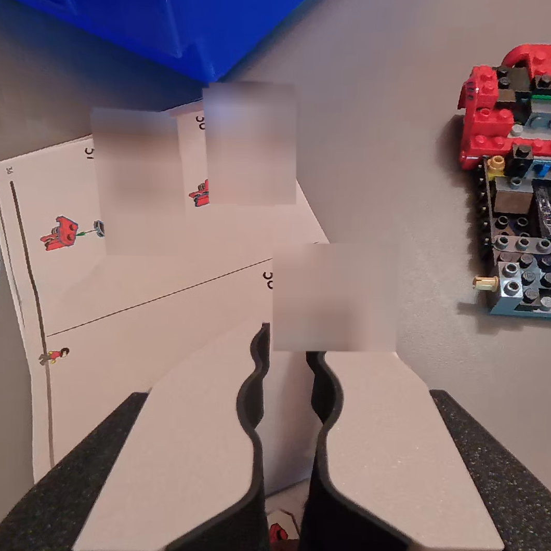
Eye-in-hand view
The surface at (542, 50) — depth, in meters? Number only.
0.204

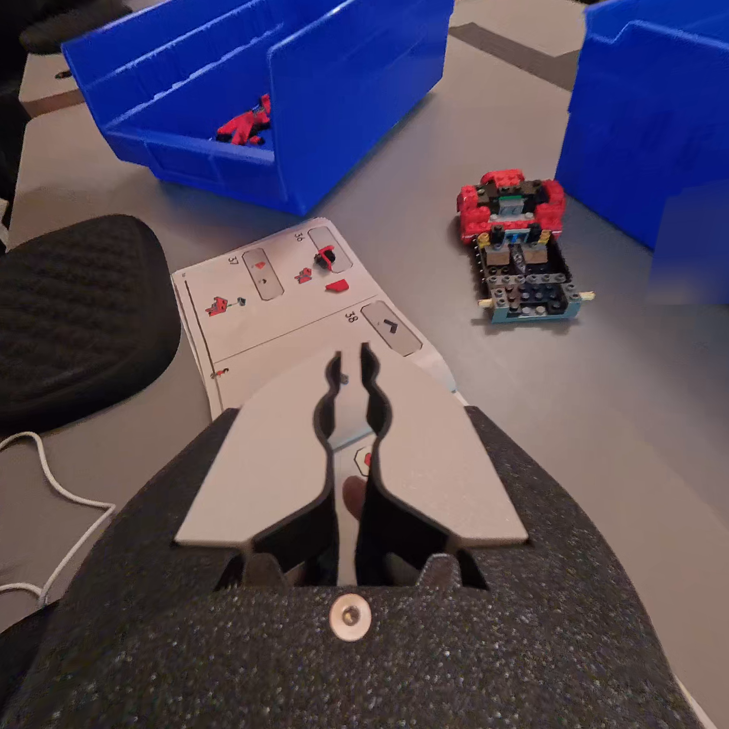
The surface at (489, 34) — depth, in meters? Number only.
0.484

